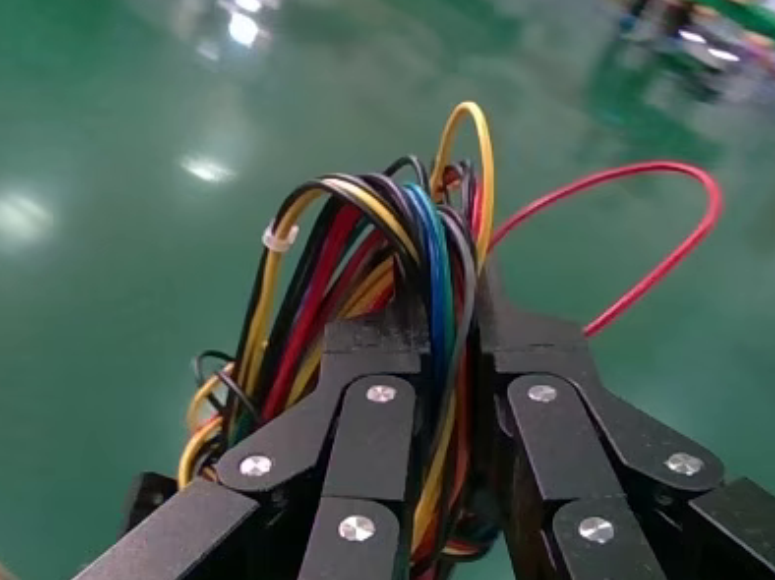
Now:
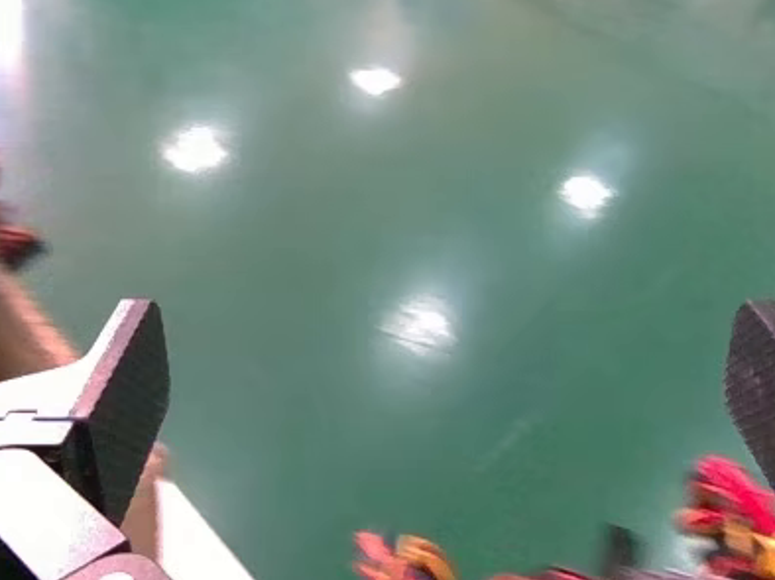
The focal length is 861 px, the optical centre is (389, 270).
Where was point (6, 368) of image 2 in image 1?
out of view
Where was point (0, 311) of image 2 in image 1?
out of view
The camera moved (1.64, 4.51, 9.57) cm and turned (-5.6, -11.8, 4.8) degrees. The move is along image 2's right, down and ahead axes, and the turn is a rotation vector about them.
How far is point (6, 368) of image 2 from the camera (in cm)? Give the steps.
In image 1: out of view, so can't triangulate
Estimated depth ≈ 46.5 cm
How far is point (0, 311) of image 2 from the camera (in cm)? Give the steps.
In image 1: out of view, so can't triangulate
Estimated depth ≈ 45.2 cm
